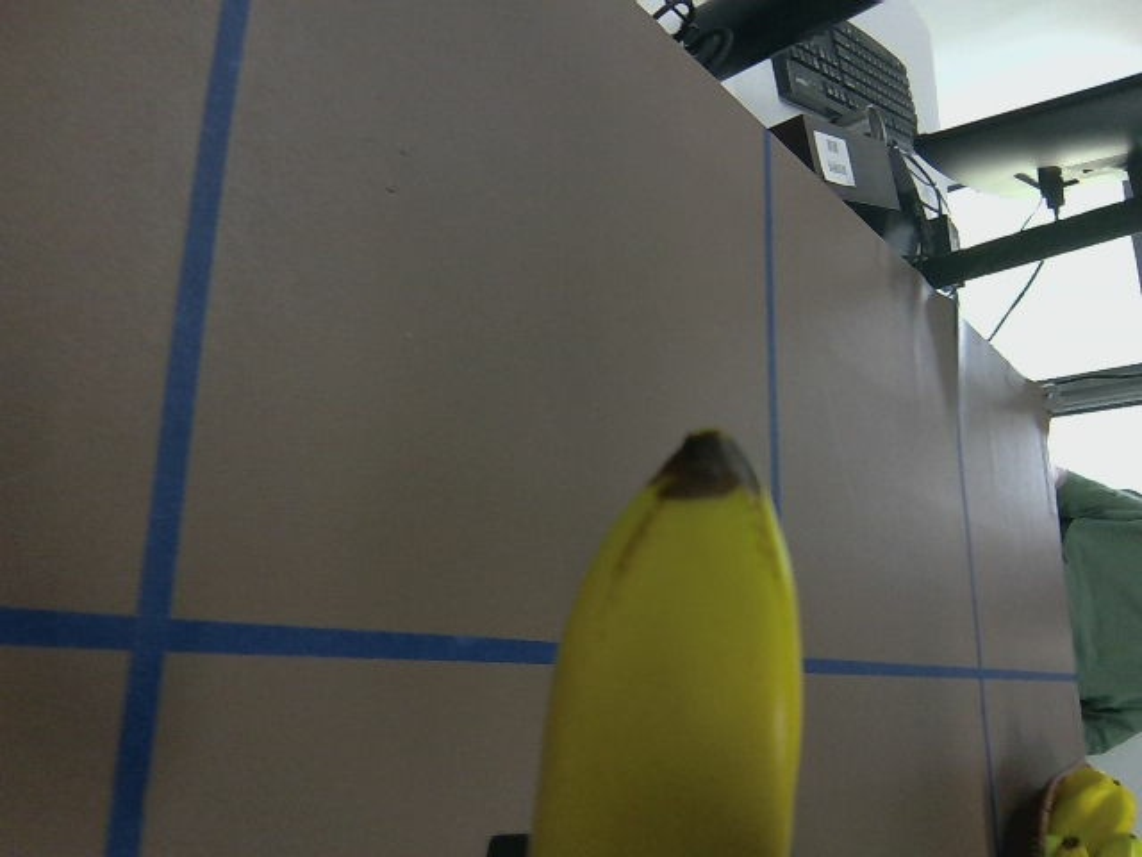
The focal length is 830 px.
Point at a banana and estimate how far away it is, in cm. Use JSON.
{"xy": [671, 732], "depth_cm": 12.3}
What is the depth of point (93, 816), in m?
0.237
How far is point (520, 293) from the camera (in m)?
0.403
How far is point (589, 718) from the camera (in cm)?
12.8
